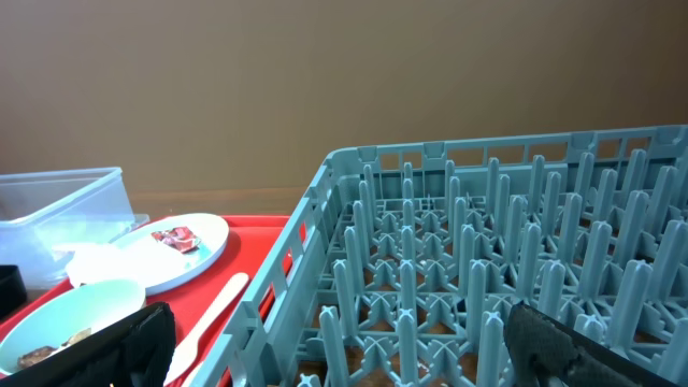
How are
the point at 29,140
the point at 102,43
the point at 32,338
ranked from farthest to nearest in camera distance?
the point at 29,140 > the point at 102,43 > the point at 32,338

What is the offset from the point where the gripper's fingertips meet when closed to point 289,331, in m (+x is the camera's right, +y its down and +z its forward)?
(-0.043, 0.084, 0.203)

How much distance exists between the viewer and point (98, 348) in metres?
0.067

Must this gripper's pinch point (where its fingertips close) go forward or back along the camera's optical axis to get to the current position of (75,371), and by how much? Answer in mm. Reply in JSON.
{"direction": "back", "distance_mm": 34}

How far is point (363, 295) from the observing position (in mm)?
355

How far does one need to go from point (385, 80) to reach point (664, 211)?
39.2 centimetres

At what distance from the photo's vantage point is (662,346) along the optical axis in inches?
10.35

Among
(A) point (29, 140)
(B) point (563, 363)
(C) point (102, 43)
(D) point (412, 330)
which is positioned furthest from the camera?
(A) point (29, 140)

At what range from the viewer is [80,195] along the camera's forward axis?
0.486 metres

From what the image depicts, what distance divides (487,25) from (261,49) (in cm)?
35.2

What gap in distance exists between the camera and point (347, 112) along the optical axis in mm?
594

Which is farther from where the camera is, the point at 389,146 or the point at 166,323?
the point at 389,146

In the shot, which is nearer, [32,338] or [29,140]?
[32,338]

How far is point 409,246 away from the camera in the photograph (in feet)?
1.255

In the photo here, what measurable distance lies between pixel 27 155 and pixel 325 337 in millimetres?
851

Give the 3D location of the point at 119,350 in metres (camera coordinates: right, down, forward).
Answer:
(-0.046, 0.033, 0.072)

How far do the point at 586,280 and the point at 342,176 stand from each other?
31.7 centimetres

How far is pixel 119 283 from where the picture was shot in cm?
37.6

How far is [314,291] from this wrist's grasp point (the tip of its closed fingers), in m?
0.277

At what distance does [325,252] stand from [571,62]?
0.453 metres

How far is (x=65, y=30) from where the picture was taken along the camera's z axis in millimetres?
613

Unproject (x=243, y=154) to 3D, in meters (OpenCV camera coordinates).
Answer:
(-0.184, -0.072, 0.660)

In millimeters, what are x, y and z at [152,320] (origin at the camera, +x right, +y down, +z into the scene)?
(-46, 31, 84)

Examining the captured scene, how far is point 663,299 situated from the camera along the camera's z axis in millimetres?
298

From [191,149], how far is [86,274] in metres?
0.313

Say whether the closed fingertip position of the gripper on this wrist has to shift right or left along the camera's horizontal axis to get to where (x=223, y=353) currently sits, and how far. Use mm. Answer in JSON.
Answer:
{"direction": "left", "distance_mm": 69}
